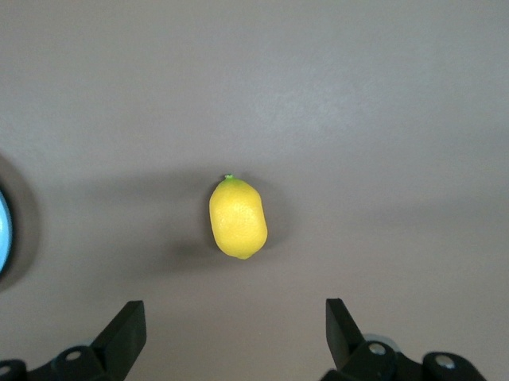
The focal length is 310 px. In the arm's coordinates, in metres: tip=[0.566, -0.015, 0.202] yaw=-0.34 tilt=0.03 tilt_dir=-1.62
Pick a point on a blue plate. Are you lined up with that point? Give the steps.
Blue plate: at (5, 224)
Where the gripper would land: (242, 229)
Error right in the image: about -0.268 m
Error up in the image: about -0.003 m
Image right, in the arm's axes = (cos(yaw), sin(yaw)) = (cos(-0.34), sin(-0.34)) = (0.943, -0.333)
Image up, in the arm's axes = (-sin(yaw), cos(yaw)) = (0.333, 0.943)
Move = error right * image right + error up * image up = -0.268 * (0.943, -0.333) + (-0.003) * (0.333, 0.943) = (-0.254, 0.086) m
Goal = tip + move = (0.566, -0.015) + (-0.254, 0.086) = (0.312, 0.071) m
Distance to move = sqrt((-0.254)^2 + 0.086^2) = 0.268 m
Lined up (within 0.02 m)? 0.268 >= 0.02, so no
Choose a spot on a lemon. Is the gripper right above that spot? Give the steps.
Lemon: at (237, 217)
Where the gripper would land: (242, 229)
Error right in the image: about -0.005 m
Error up in the image: about 0.011 m
Image right, in the arm's axes = (cos(yaw), sin(yaw)) = (cos(-0.34), sin(-0.34)) = (0.943, -0.333)
Image up, in the arm's axes = (-sin(yaw), cos(yaw)) = (0.333, 0.943)
Move = error right * image right + error up * image up = -0.005 * (0.943, -0.333) + 0.011 * (0.333, 0.943) = (-0.001, 0.012) m
Goal = tip + move = (0.566, -0.015) + (-0.001, 0.012) = (0.565, -0.003) m
Distance to move = sqrt((-0.001)^2 + 0.012^2) = 0.012 m
Lined up (within 0.02 m)? 0.012 < 0.02, so yes
